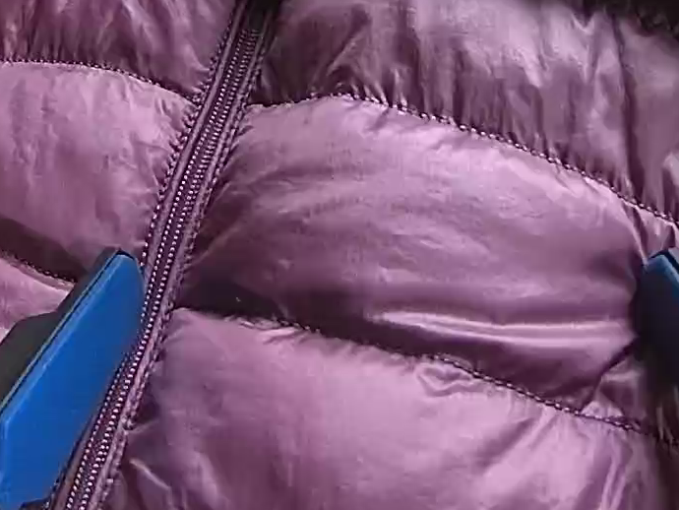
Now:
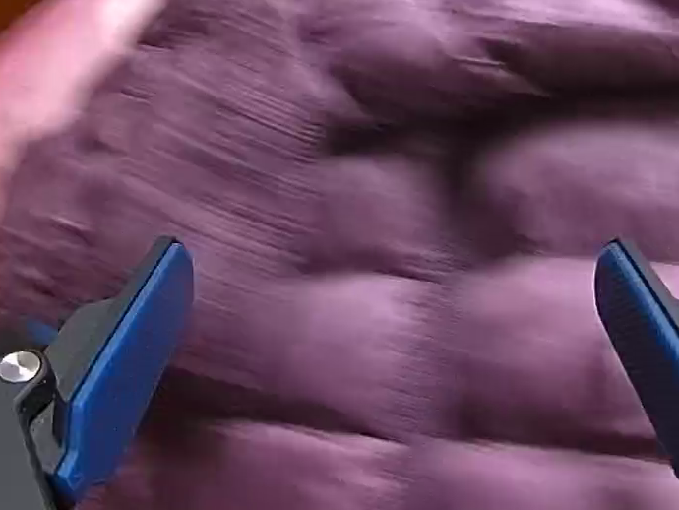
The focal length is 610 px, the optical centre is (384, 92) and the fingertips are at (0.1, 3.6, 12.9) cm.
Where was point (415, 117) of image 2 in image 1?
out of view
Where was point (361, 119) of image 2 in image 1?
out of view
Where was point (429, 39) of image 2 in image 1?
out of view
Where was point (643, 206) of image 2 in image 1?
[488, 74]
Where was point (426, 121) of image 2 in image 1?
out of view
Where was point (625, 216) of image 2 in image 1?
[466, 78]
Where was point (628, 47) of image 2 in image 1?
out of view
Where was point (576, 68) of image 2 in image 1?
out of view
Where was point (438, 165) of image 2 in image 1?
out of view
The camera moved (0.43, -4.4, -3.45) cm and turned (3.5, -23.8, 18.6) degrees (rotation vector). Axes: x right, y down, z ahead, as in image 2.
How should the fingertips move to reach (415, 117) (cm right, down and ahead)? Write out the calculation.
Match in image 1: out of view, so can't triangulate
Depth ≈ 19.6 cm
Right of the camera = (x - centre x) · depth / focal length = (415 - 384) · 19.6 / 610 = 1.0 cm
Down from the camera = (y - centre y) · depth / focal length = (117 - 92) · 19.6 / 610 = 0.8 cm
Offset = (right, down, depth) - fingertips = (1.0, 0.8, 19.6) - (0.1, 3.6, 12.9) = (0.9, -2.8, 6.7) cm
Between the fingers? no
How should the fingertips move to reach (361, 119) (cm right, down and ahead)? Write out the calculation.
Match in image 1: out of view, so can't triangulate
Depth ≈ 20.4 cm
Right of the camera = (x - centre x) · depth / focal length = (361 - 384) · 20.4 / 610 = -0.8 cm
Down from the camera = (y - centre y) · depth / focal length = (119 - 92) · 20.4 / 610 = 0.9 cm
Offset = (right, down, depth) - fingertips = (-0.8, 0.9, 20.4) - (0.1, 3.6, 12.9) = (-0.9, -2.7, 7.5) cm
Between the fingers? no
